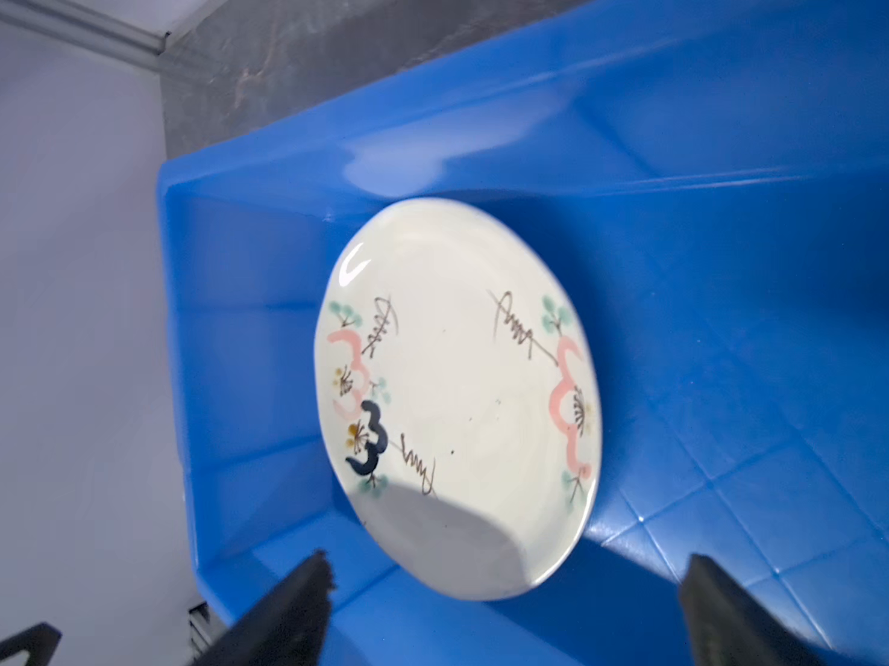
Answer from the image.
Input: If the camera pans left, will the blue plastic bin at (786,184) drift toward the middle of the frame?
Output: no
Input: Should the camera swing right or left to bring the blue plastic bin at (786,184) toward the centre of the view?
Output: right
